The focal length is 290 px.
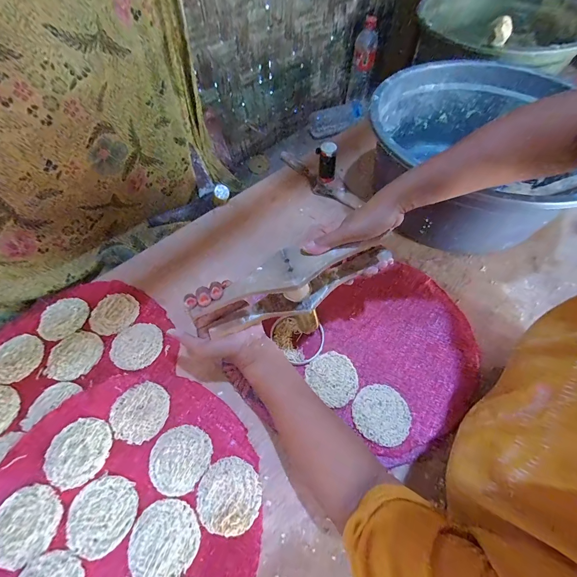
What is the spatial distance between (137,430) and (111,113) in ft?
1.620

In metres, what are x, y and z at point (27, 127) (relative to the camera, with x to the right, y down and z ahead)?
(-0.364, -0.224, 0.401)

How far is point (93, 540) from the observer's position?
0.345 meters

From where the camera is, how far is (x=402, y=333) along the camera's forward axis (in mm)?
485

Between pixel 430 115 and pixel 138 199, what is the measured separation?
2.232 feet

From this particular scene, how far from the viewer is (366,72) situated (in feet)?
2.907

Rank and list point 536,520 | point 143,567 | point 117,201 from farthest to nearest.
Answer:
point 117,201
point 143,567
point 536,520

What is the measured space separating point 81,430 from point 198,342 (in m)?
0.205

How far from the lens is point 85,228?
1.882ft

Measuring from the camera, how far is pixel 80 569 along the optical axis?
33.3 cm

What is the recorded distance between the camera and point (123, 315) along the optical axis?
0.509 metres

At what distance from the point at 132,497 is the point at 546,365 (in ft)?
1.610

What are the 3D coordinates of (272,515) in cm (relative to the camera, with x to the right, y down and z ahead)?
(-2.0, 28.5, 36.2)

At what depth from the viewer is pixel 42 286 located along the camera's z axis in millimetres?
558

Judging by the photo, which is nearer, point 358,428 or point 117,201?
point 358,428

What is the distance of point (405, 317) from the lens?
0.499 meters

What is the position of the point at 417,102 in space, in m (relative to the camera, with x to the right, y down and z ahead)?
(0.285, -0.409, 0.635)

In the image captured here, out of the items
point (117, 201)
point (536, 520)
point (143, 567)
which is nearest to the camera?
point (536, 520)

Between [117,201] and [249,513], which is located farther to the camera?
[117,201]

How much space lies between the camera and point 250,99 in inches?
29.97

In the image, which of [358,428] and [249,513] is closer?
[249,513]

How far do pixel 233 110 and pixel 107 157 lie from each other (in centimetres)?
37.6

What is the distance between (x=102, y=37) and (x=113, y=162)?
17.9 centimetres
